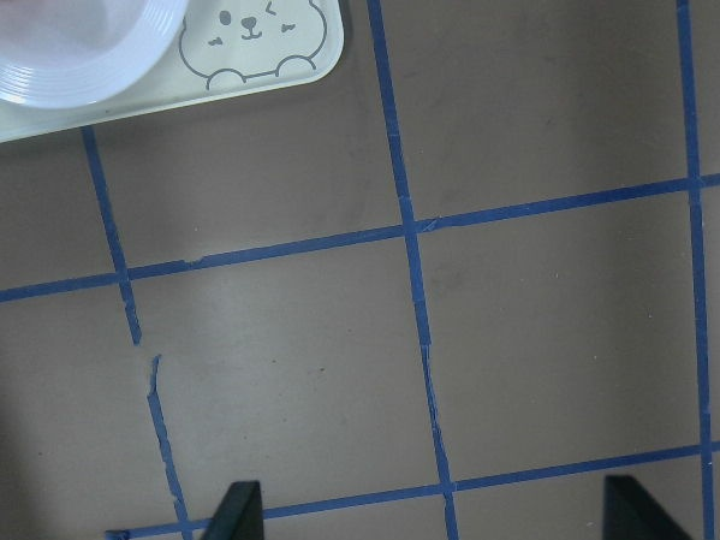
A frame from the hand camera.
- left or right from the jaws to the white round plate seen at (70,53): left
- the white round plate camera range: 0.43 m
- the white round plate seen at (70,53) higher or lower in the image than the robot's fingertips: higher
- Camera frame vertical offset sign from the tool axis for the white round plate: up
